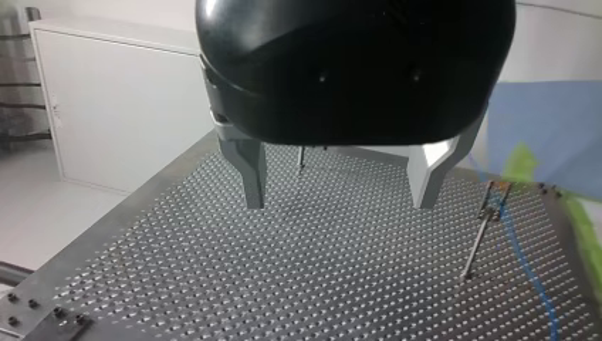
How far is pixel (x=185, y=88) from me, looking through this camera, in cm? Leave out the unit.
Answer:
162.9
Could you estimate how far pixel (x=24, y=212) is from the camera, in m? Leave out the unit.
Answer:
1.813
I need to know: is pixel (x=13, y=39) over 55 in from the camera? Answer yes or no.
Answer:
yes
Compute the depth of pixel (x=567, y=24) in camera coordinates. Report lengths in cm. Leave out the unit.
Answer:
138.7
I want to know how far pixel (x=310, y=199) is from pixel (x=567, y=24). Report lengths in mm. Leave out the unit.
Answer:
1138
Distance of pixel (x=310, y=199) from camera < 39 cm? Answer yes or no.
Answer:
no
